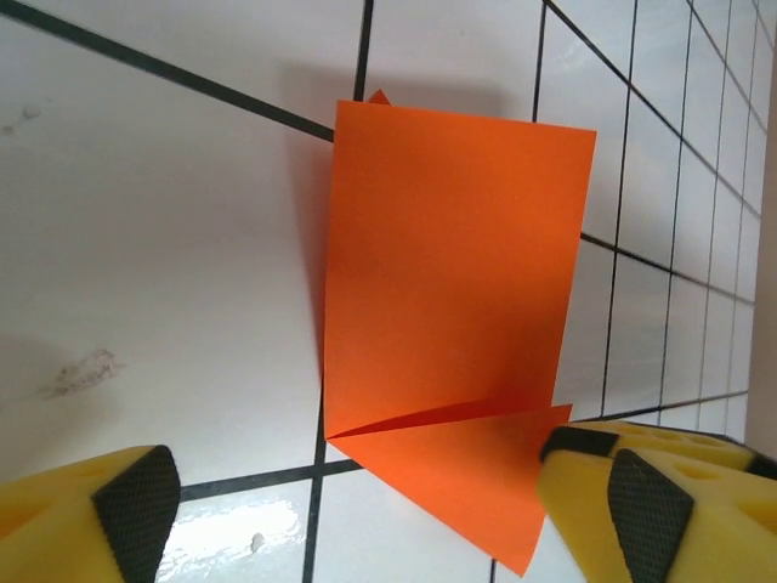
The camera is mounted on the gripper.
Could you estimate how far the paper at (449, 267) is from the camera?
Roughly 14.2 cm.
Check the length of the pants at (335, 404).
I don't see any pants in this image.
